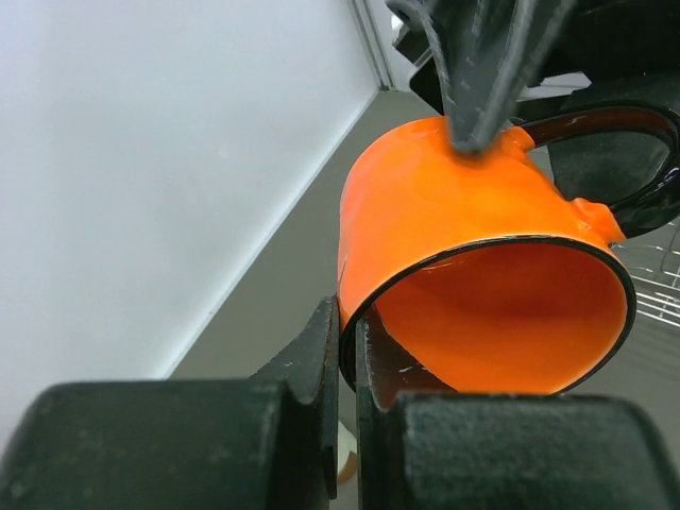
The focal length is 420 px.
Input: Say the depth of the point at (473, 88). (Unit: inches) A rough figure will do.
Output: About 5 in from the camera.
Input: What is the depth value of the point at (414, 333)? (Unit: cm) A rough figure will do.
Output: The camera is 17 cm from the point at (414, 333).
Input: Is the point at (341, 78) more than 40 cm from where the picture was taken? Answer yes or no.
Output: yes
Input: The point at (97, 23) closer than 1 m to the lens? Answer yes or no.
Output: yes
